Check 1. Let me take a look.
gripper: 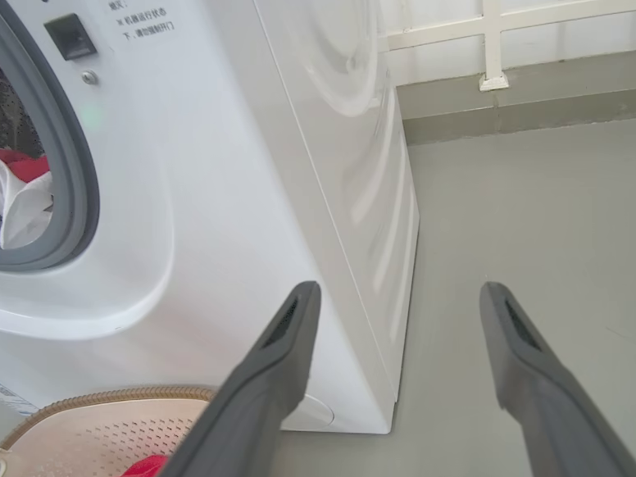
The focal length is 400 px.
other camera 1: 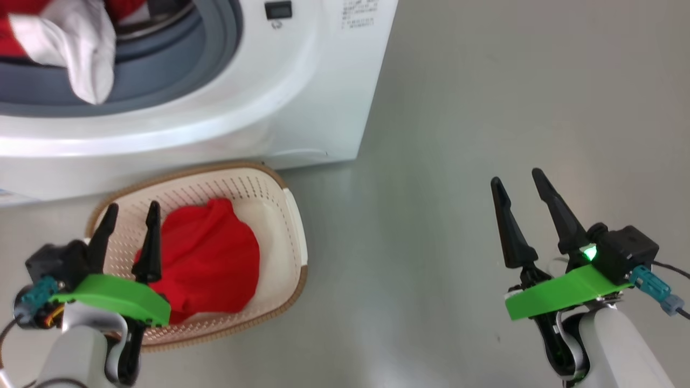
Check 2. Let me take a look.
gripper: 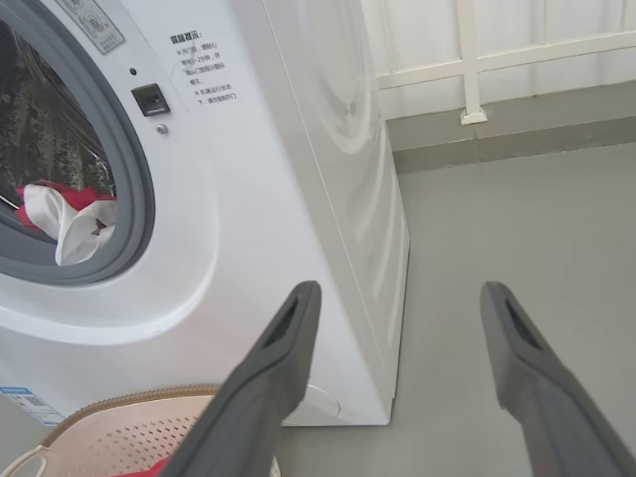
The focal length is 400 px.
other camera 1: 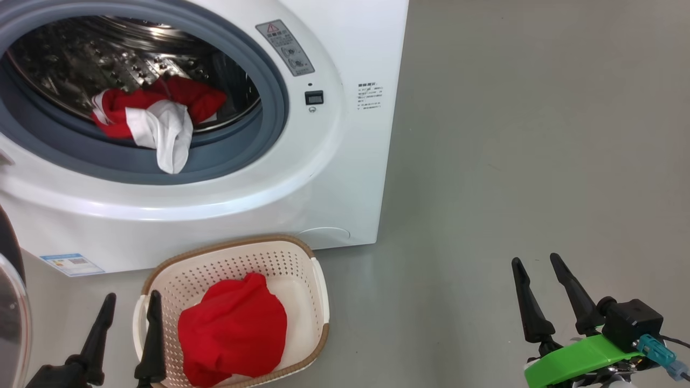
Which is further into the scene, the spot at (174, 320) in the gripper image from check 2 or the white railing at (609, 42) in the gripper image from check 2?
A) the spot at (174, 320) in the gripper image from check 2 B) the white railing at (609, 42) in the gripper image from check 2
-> B
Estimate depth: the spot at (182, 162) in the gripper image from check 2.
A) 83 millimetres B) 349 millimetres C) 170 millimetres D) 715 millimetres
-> B
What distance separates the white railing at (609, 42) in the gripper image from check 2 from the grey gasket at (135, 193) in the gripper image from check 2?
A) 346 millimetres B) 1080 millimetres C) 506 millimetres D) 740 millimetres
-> B
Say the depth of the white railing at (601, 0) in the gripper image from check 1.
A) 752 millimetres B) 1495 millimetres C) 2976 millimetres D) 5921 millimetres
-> A
